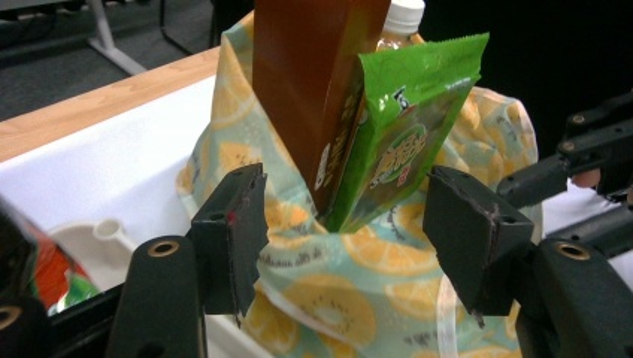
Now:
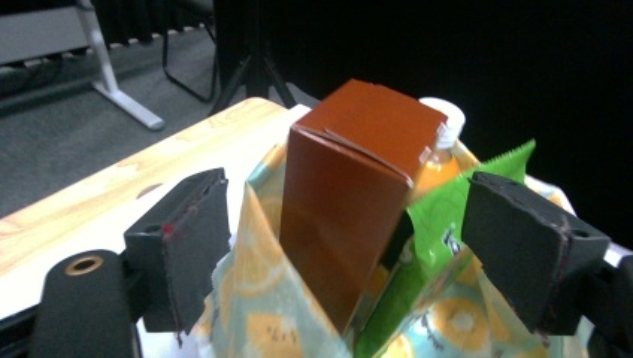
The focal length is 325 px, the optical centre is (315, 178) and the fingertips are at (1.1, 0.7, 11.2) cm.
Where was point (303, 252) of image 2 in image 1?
[271, 100]
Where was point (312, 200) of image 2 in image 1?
[277, 52]
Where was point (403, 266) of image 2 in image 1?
[360, 126]
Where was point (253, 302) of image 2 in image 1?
[224, 133]
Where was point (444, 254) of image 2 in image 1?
[393, 106]
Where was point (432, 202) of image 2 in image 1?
[384, 58]
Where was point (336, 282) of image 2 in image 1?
[298, 132]
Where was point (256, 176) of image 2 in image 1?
[232, 31]
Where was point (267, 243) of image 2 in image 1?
[239, 82]
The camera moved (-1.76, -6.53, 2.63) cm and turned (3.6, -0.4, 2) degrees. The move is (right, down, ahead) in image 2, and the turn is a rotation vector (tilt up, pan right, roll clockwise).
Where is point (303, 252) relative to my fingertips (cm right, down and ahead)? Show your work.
Match in image 1: (271, 100)
Lens distortion: small
Without the rotation = (271, 100) rotated by (-3.6, 0.4, -2) degrees = (272, 123)
Disparity in y = 123 - 252 = -129 px
Pixels from centre = 123 - 178 = -55 px
Depth = (focal length · move down - pixels from centre · move ahead) / disparity = (325 · (-6.53) - (-55) · 2.63) / (-129) = (-2122.25 - (-144.65)) / (-129) = -1977.6 / (-129) = 15.3 cm
Right of the camera = (x - centre x) · depth / focal length = (303 - 315) · 15.3 / 325 = -0.6 cm
Down from the camera = (y - centre y) · depth / focal length = (252 - 178) · 15.3 / 325 = 3.5 cm
From the fingertips = (right, down, depth) - fingertips = (-0.6, 3.5, 15.3) - (1.1, 0.7, 11.2) = (-1.7, 2.8, 4.1) cm
Would closing now pinch that exact spot? no
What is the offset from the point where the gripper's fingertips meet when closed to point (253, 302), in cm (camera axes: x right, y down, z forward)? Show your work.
Match in image 1: (224, 133)
Lens distortion: small
Without the rotation = (224, 133) rotated by (-3.6, 0.4, -2) degrees = (226, 157)
Disparity in y = 157 - 302 = -145 px
Pixels from centre = 157 - 178 = -21 px
Depth = (focal length · move down - pixels from centre · move ahead) / disparity = (325 · (-6.53) - (-21) · 2.63) / (-145) = (-2122.25 - (-55.23)) / (-145) = -2067.02 / (-145) = 14.3 cm
Right of the camera = (x - centre x) · depth / focal length = (253 - 315) · 14.3 / 325 = -2.7 cm
Down from the camera = (y - centre y) · depth / focal length = (302 - 178) · 14.3 / 325 = 5.5 cm
From the fingertips = (right, down, depth) - fingertips = (-2.7, 5.5, 14.3) - (1.1, 0.7, 11.2) = (-3.8, 4.8, 3.1) cm
Would closing now pinch that exact spot? no
